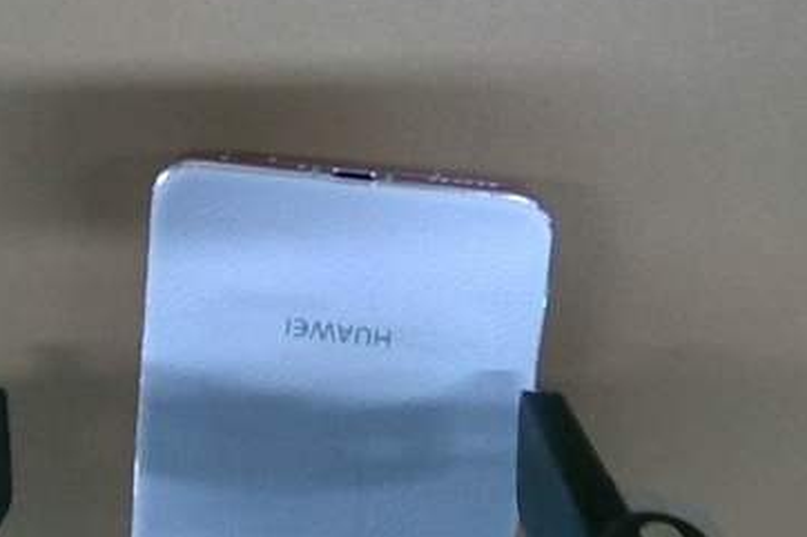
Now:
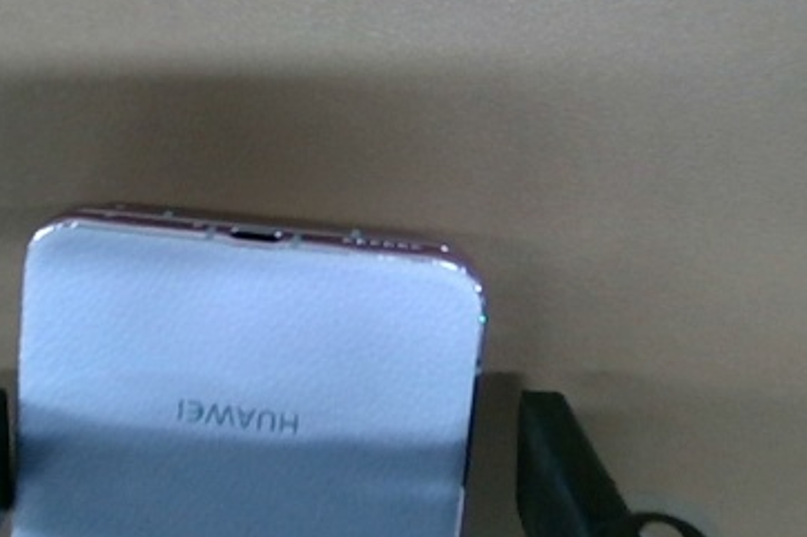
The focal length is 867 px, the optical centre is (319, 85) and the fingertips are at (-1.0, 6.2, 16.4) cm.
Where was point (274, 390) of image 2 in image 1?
[370, 309]
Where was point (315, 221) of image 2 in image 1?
[402, 167]
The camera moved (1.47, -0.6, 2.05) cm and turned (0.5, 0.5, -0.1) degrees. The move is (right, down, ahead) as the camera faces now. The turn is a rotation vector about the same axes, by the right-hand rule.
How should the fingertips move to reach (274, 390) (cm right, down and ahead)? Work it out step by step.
In image 1: (370, 309)
Lens distortion: small
With the camera's turn undone = (370, 309) rotated by (-0.5, -0.5, 0.1) degrees = (362, 317)
Shift in x = 362 - 274 = 88 px
Pixels from centre = 362 - 319 = 43 px
Depth = (focal length * move right - pixels from centre * move ahead) / shift = (867 * 1.47 - 43 * 2.05) / 88 = (1274.49 - 88.15) / 88 = 1186.34 / 88 = 13.5 cm
Right of the camera = (x - centre x) * depth / focal length = (274 - 319) * 13.5 / 867 = -0.7 cm
Down from the camera = (y - centre y) * depth / focal length = (390 - 85) * 13.5 / 867 = 4.7 cm
From the fingertips = (right, down, depth) - fingertips = (-0.7, 4.7, 13.5) - (-1.0, 6.2, 16.4) = (0.3, -1.5, -2.9) cm
Between the fingers? maybe
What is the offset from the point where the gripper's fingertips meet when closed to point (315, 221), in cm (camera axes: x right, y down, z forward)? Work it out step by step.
In image 1: (402, 167)
Lens distortion: small
With the camera's turn undone = (402, 167) rotated by (-0.5, -0.5, 0.1) degrees = (394, 175)
Shift in x = 394 - 315 = 79 px
Pixels from centre = 394 - 319 = 75 px
Depth = (focal length * move right - pixels from centre * move ahead) / shift = (867 * 1.47 - 75 * 2.05) / 79 = (1274.49 - 153.75) / 79 = 1120.74 / 79 = 14.2 cm
Right of the camera = (x - centre x) * depth / focal length = (315 - 319) * 14.2 / 867 = -0.1 cm
Down from the camera = (y - centre y) * depth / focal length = (221 - 85) * 14.2 / 867 = 2.2 cm
From the fingertips = (right, down, depth) - fingertips = (-0.1, 2.2, 14.2) - (-1.0, 6.2, 16.4) = (0.9, -4.0, -2.2) cm
Between the fingers? no
